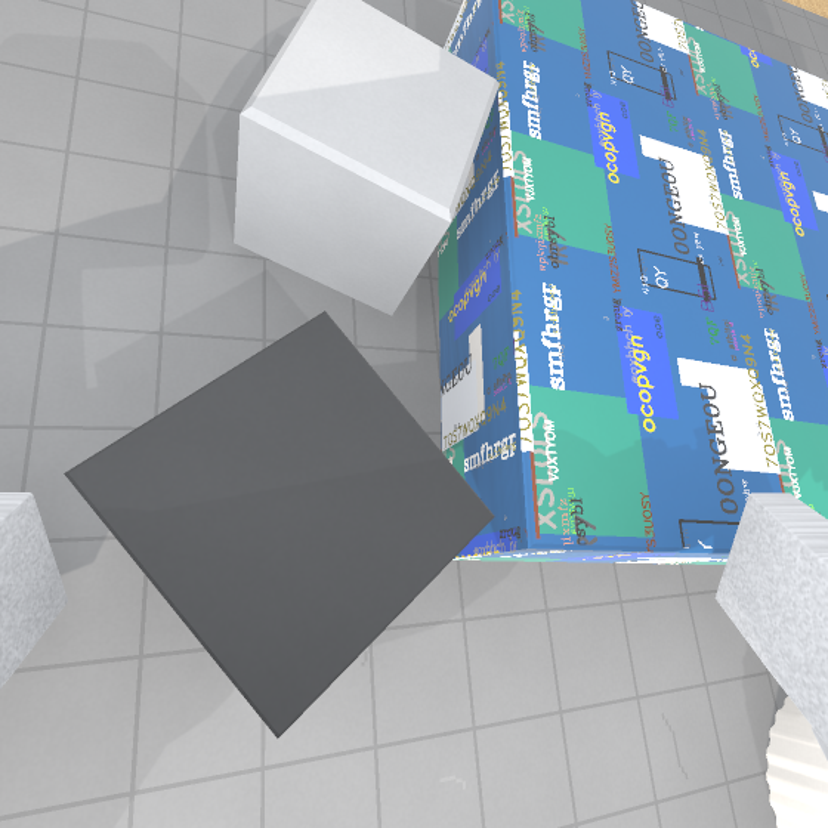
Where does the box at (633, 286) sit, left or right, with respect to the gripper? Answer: Right.
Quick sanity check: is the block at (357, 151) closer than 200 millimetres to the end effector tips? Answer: Yes.
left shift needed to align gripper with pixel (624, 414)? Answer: No.
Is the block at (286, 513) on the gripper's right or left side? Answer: Left.
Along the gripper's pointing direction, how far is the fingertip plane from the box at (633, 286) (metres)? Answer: 0.039 metres.
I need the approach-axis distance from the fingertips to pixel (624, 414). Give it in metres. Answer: 0.018 metres.
